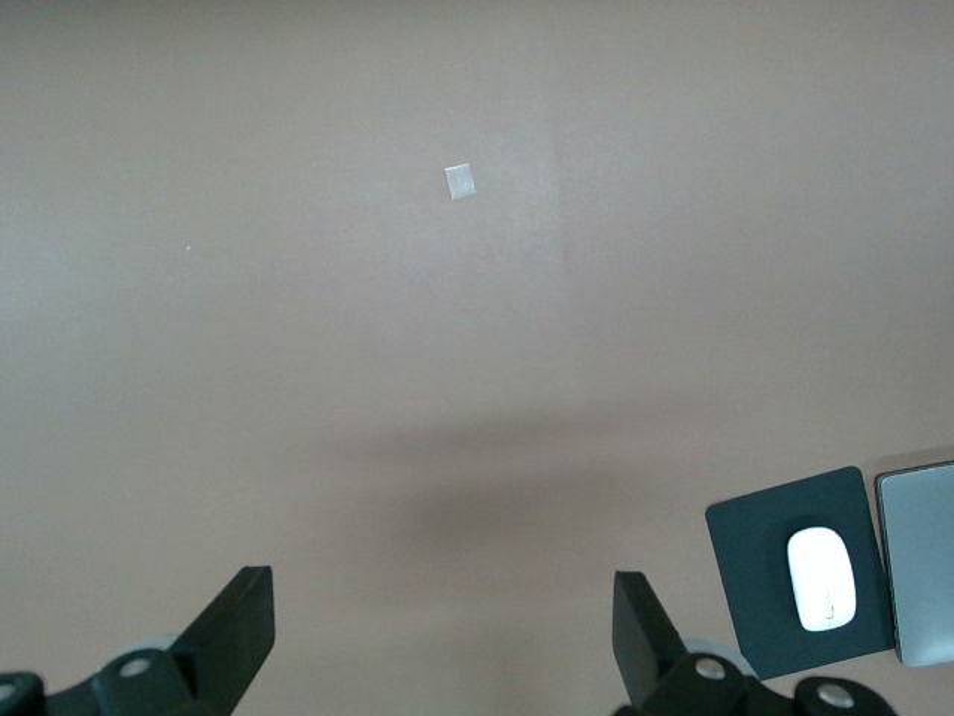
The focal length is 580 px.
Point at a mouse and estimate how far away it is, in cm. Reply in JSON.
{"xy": [820, 563], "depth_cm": 57.4}
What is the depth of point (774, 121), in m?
0.54
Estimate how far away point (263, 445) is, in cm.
59.8
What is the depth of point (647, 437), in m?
0.58
